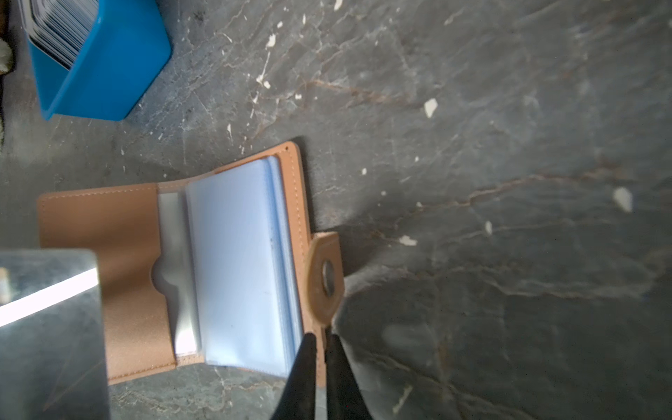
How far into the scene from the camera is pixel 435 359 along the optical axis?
0.088 meters

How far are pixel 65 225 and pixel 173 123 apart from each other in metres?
0.079

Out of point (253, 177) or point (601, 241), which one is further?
point (253, 177)

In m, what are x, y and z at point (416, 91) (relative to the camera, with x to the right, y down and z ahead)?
(0.036, -0.043, 0.090)

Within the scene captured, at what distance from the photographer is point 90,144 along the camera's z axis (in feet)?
0.701

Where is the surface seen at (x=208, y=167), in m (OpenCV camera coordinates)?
(-0.069, -0.025, 0.143)

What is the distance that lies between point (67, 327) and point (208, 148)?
0.098 meters

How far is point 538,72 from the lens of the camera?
74mm

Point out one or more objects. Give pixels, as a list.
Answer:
- strap [324, 277]

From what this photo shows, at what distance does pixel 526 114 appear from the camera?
0.075 meters

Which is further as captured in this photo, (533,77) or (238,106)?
(238,106)

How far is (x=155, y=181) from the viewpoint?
168 mm

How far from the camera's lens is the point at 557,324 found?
0.073m

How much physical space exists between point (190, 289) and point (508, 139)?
16.3 centimetres

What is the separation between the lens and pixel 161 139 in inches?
6.46

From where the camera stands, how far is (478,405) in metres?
0.082

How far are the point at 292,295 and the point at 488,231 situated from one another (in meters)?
0.081
